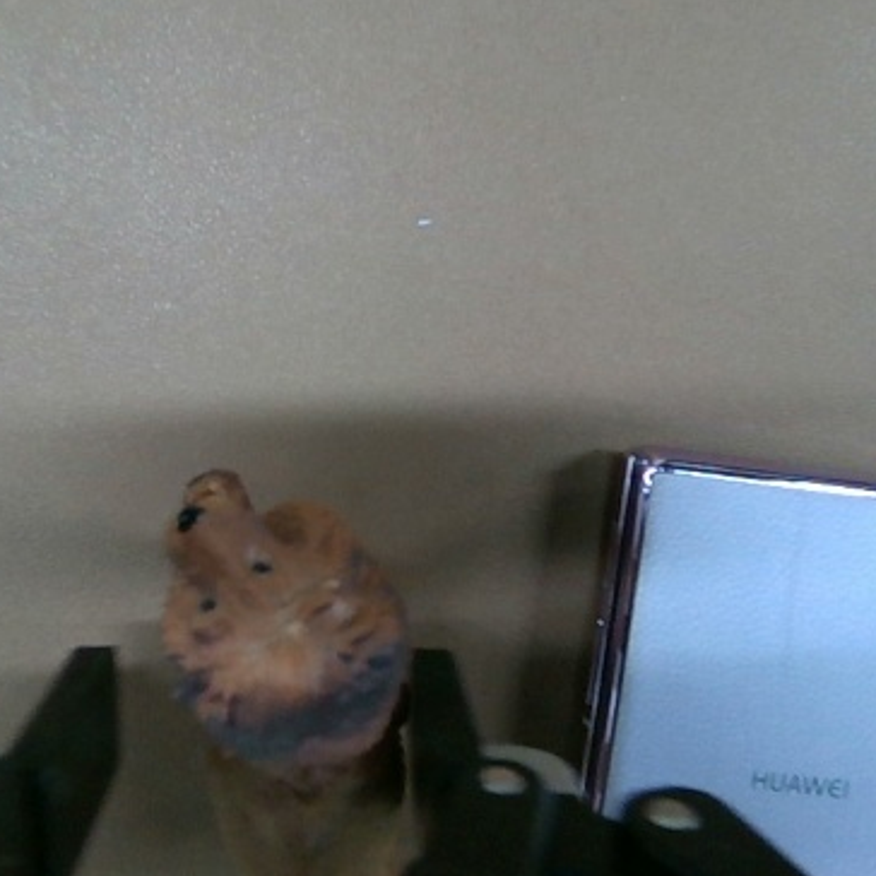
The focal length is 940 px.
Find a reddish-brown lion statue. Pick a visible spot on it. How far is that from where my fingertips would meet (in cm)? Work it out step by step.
Where the fingertips would meet: pixel (261, 700), depth ≈ 16.4 cm
Reddish-brown lion statue: pixel (285, 663), depth ≈ 11.7 cm
Forward = object depth - fingertip depth = 11.7 - 16.4 = -4.7 cm
Right of the fingertips ≈ 0.6 cm
Down from the fingertips ≈ -2.3 cm
Total distance = sqrt(forward^2 + right^2 + down^2) = sqrt((-4.7)^2 + 0.6^2 + (-2.3)^2) = 5.3 cm
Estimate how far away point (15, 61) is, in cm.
17.8
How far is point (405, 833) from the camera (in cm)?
15.1
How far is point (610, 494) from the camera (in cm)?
18.4
